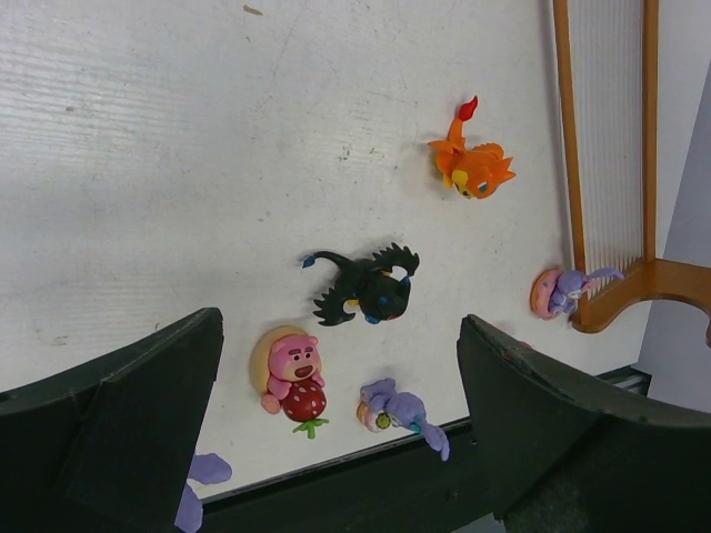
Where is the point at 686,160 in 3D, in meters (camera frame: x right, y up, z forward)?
(0.523, 0.175, 0.678)

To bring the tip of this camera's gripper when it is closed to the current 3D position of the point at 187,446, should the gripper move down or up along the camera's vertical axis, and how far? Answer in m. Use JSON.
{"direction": "down", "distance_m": 0.032}

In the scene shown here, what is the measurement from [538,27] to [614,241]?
1.042ft

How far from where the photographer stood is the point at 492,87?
403 millimetres

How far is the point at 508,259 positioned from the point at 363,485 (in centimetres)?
27.7

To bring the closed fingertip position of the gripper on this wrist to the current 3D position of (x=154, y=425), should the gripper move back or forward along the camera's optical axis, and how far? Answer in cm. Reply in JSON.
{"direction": "back", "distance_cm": 4.8}

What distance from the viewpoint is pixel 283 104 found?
0.972ft

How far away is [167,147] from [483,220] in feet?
0.985

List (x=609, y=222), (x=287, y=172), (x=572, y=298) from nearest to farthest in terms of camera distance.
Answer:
(x=287, y=172) → (x=572, y=298) → (x=609, y=222)

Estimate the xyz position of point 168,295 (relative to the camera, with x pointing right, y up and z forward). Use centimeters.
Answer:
(-11.9, -1.6, 28.1)

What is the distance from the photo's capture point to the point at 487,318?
18.68 inches

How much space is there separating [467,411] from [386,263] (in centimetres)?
24.7

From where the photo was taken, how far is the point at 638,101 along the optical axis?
1.771 feet

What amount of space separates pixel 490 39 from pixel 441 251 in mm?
195

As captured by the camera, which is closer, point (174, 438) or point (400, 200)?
point (174, 438)

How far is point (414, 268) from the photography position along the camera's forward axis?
0.344m

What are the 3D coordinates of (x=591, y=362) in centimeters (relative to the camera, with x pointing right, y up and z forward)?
(35.4, -13.5, 64.3)

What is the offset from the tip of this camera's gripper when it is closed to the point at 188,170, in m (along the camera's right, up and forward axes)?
(-0.098, 0.080, 0.122)

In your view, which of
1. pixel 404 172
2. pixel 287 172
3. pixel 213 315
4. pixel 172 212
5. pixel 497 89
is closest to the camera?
pixel 213 315

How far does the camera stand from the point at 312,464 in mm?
384

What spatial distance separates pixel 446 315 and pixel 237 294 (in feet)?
0.715

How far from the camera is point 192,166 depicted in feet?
0.893

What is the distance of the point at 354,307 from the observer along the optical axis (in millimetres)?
339

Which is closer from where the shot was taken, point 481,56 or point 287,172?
point 287,172

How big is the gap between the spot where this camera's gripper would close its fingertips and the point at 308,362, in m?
0.170

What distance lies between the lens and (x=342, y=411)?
1.272 feet

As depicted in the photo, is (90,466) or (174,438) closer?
(90,466)
